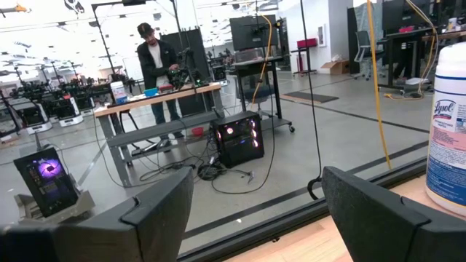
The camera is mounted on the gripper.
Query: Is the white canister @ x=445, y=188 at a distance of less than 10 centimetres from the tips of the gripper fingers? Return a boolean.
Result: false
